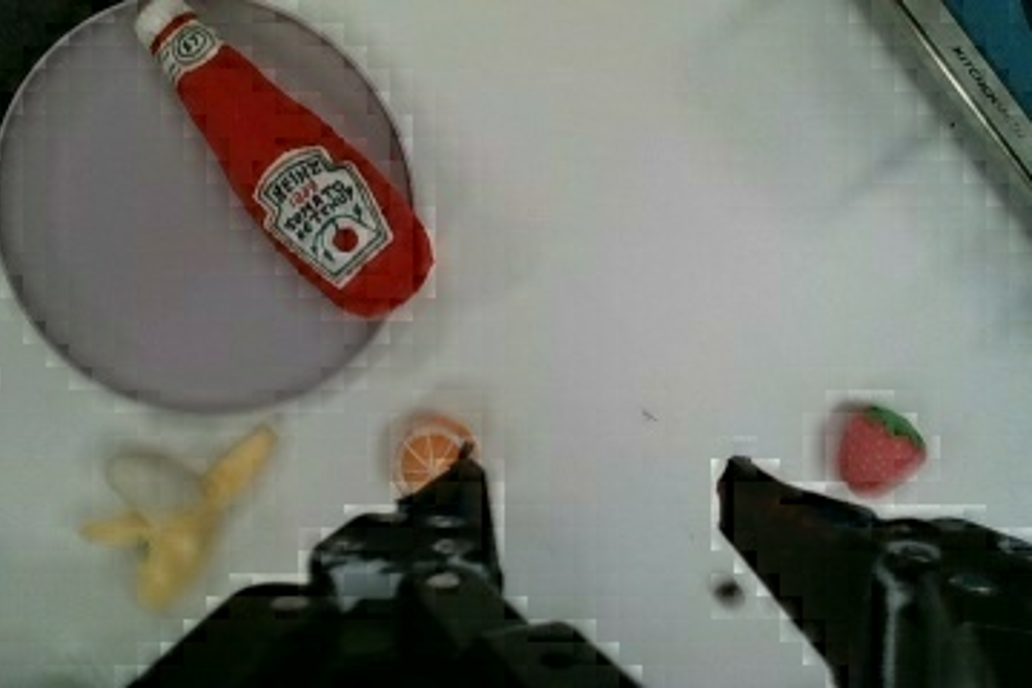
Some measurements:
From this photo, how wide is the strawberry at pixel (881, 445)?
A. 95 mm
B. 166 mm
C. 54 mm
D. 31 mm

C. 54 mm

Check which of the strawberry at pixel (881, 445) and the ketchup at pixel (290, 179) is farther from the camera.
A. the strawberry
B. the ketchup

A. the strawberry

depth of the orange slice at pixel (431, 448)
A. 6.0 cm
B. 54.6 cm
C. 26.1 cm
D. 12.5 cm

B. 54.6 cm

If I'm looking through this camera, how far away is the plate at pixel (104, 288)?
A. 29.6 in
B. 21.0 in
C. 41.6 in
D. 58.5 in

B. 21.0 in

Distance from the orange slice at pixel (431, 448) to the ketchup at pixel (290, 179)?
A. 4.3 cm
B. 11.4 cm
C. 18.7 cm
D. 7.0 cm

C. 18.7 cm

